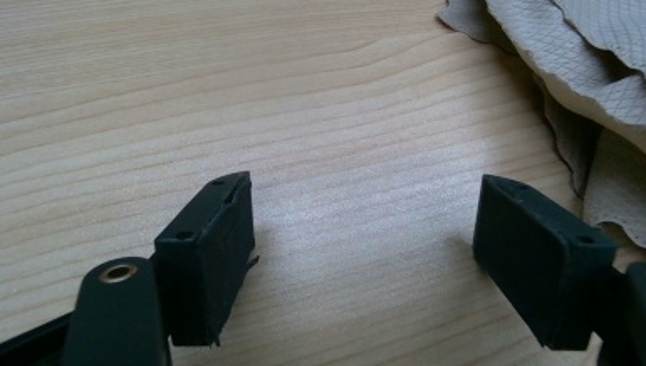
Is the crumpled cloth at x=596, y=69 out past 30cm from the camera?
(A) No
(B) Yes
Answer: A
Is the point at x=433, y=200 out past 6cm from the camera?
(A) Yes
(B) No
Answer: A
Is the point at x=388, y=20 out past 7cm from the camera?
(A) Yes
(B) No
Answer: A
